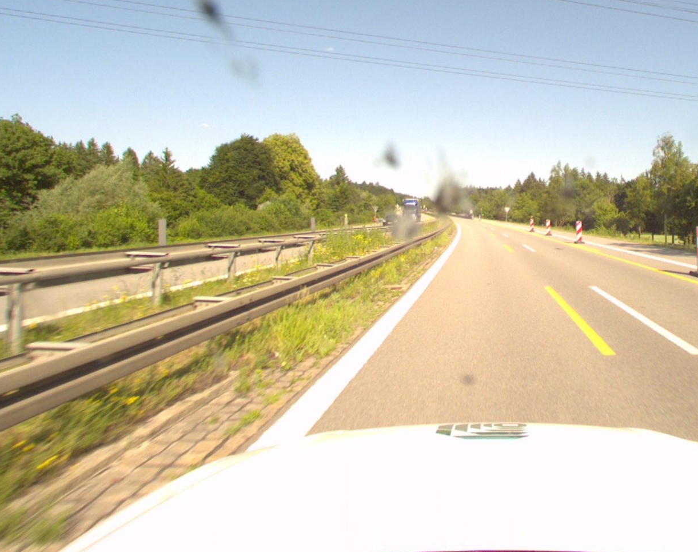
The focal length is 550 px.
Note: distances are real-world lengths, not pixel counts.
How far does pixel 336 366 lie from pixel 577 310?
14.5 feet

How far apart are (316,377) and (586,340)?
3237mm

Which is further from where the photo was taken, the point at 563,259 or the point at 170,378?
the point at 563,259

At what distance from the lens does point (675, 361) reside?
17.4 feet

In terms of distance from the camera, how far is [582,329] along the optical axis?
23.3 feet

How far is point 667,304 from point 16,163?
90319 millimetres

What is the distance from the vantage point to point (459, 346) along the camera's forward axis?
21.6 feet

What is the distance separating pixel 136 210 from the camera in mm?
31105

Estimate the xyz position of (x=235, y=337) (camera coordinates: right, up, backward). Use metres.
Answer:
(-1.07, -0.60, -6.26)

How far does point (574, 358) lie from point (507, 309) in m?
3.32

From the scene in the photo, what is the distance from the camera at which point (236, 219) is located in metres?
42.6

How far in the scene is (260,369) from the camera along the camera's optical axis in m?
5.82

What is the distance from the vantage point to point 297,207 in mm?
57535

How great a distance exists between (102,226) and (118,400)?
26801 millimetres

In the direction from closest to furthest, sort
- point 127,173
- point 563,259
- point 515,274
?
point 515,274, point 563,259, point 127,173

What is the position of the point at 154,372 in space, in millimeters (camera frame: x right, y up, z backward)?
(-1429, -711, -4912)

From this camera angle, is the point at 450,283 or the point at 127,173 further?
the point at 127,173

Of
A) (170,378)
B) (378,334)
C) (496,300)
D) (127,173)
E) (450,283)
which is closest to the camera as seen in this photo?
(170,378)

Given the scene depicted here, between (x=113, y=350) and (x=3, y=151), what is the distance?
89.8m

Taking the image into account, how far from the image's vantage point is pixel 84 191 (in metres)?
35.0

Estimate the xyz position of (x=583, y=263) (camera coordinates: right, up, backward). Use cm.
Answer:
(748, 32, -1652)

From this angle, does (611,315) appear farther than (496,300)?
No

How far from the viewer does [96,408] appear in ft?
13.8
